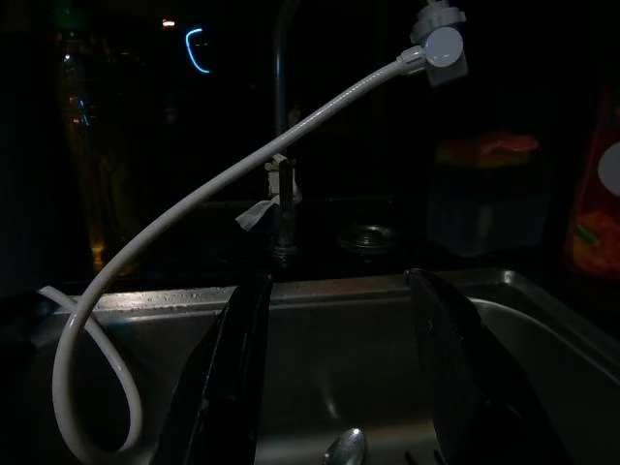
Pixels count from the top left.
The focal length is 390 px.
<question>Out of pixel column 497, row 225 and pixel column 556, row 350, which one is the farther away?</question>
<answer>Pixel column 497, row 225</answer>
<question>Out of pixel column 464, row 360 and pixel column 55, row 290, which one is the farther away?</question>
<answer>Pixel column 55, row 290</answer>
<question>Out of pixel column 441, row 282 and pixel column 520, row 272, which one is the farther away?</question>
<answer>Pixel column 520, row 272</answer>
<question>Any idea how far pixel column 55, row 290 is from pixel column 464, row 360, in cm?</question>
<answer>42.1 centimeters</answer>
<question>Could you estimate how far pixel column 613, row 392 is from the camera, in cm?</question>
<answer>30.8 centimeters</answer>
